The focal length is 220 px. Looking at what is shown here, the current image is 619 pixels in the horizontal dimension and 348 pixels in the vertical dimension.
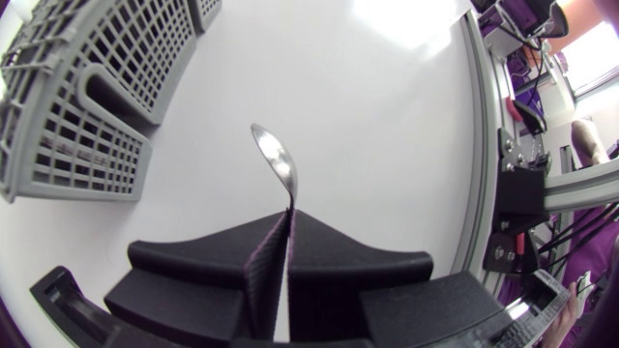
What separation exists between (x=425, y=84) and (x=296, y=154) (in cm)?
17.0

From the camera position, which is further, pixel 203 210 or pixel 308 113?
pixel 308 113

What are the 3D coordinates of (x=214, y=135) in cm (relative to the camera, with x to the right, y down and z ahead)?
(-6.5, -1.6, 15.6)

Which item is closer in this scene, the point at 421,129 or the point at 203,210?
the point at 203,210

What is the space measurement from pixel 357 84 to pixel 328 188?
98 mm

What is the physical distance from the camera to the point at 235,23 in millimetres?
180

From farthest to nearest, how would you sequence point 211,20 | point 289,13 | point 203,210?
point 289,13 > point 211,20 > point 203,210

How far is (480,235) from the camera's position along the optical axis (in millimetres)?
157

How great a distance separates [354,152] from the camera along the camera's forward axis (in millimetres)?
174

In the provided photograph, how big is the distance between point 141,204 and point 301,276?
6.09 inches

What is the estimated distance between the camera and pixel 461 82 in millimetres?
229

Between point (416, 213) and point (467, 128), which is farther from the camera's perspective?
point (467, 128)

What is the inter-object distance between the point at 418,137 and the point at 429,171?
0.115 feet

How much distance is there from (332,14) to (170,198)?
23.9 cm

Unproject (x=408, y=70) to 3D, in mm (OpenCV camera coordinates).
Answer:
(120, -97, 208)

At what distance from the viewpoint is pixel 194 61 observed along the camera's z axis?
164 millimetres

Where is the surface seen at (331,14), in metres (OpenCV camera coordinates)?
(0.034, -0.158, 0.205)

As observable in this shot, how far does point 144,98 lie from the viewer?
115 mm

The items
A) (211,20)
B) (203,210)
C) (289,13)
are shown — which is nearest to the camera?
(203,210)

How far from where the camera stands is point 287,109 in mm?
171

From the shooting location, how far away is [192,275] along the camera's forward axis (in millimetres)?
39

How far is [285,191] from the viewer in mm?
157

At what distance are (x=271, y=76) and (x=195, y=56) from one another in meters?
0.073
